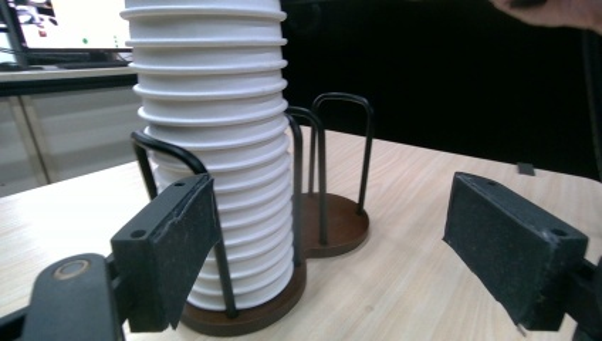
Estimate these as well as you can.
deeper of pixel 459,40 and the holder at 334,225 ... Pixel 459,40.
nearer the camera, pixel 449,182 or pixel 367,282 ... Pixel 367,282.
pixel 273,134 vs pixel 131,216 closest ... Pixel 273,134.
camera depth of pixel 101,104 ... 1359 millimetres.
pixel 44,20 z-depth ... 1377 millimetres.
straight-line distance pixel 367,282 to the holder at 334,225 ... 70 millimetres.
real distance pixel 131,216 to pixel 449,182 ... 404 millimetres.
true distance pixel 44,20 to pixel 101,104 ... 465 millimetres.
